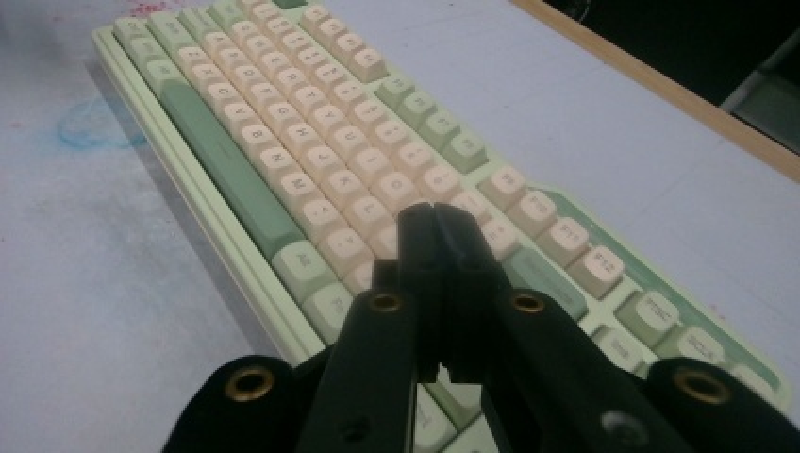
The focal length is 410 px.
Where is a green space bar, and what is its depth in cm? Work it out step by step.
Pixel: (270, 227)
Opposite edges: (211, 178), (242, 155)
Apparent size = sqrt((242 - 211)^2 + (178 - 155)^2) = 39 px
Actual size: about 1.7 cm
Depth = focal length * actual size / apparent size = 410 * 1.7 / 39 = 17.9 cm
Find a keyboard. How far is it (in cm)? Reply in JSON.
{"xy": [304, 138], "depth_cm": 20.1}
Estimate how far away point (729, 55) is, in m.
1.313
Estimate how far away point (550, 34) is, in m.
0.400
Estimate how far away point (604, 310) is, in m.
0.172
